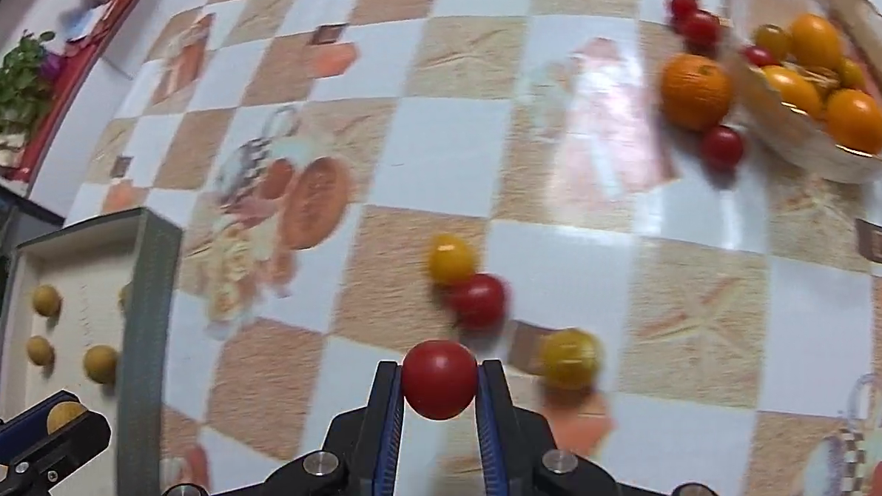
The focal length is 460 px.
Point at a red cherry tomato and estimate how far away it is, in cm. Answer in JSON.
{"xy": [437, 369], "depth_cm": 11.1}
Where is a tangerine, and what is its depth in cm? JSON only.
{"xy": [696, 89], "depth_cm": 16.5}
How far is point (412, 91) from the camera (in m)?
0.241
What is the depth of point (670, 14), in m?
0.205
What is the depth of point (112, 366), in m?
0.226
